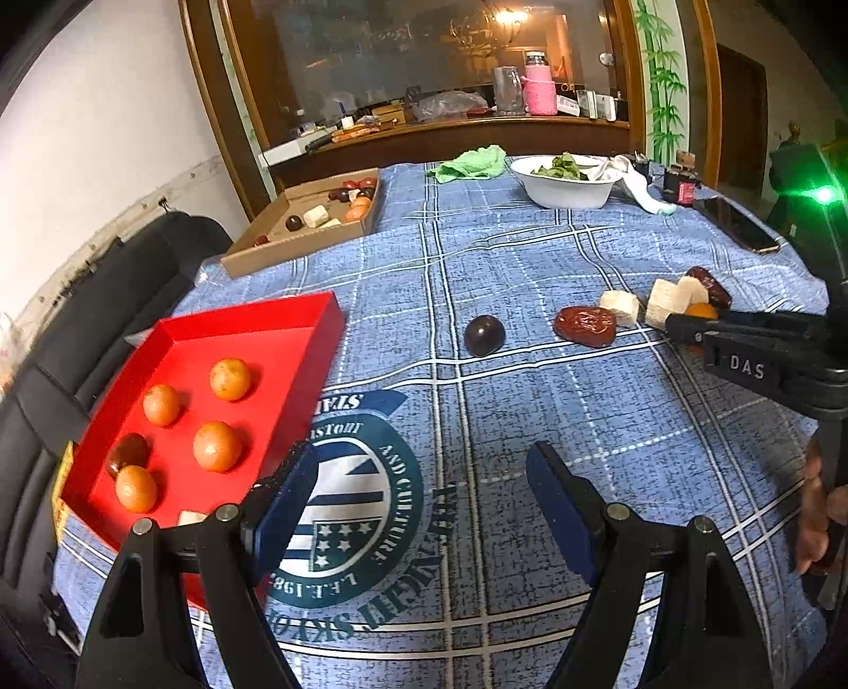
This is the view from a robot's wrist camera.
- which nearer the red tray vs the white bowl: The red tray
- depth to the cardboard box @ (243, 259): 35.8 centimeters
- the dark round fruit @ (484, 333) width: 2.7 centimeters
- the wrinkled brown date @ (590, 326) z distance from camera: 19.0 centimeters
